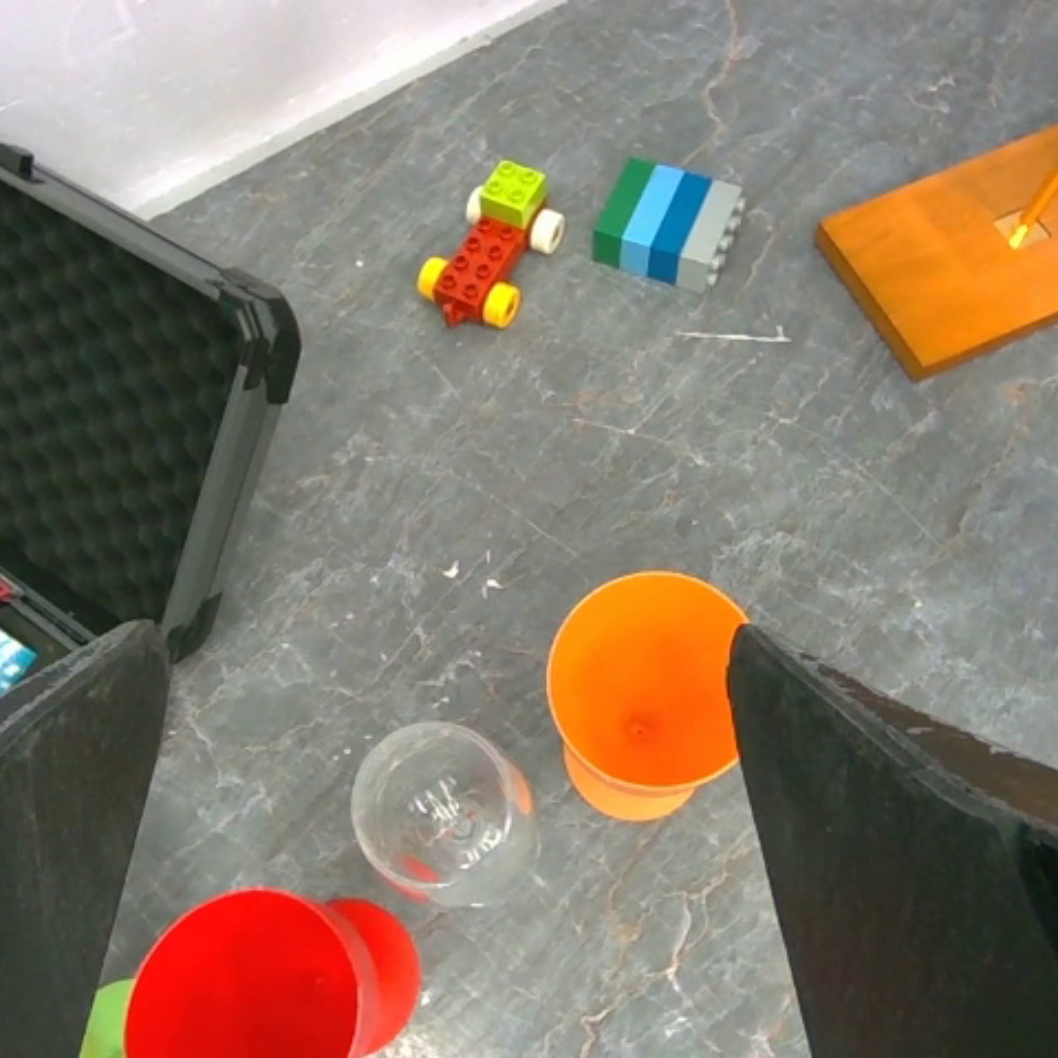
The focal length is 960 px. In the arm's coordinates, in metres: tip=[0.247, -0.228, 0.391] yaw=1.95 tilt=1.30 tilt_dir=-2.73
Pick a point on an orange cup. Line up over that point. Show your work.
Orange cup: at (646, 633)
Spot straight below the gripper: (522, 823)
Gap right in the picture ≈ 0.054 m
Gap up in the picture ≈ 0.082 m
Picture right, in the arm's axes = (cos(yaw), sin(yaw)) = (cos(1.95), sin(1.95)) = (-0.370, 0.929)
Picture up, in the arm's axes = (-sin(yaw), cos(yaw)) = (-0.929, -0.370)
Move = gap right × picture right + gap up × picture up = 0.054 × (-0.370, 0.929) + 0.082 × (-0.929, -0.370) = (-0.096, 0.020) m
New position = tip + move = (0.247, -0.228) + (-0.096, 0.020) = (0.151, -0.208) m
Distance to move = √((-0.096)² + 0.020²) = 0.098 m
Lined up before moving (within 0.02 m)? 0.098 ≥ 0.02, so no
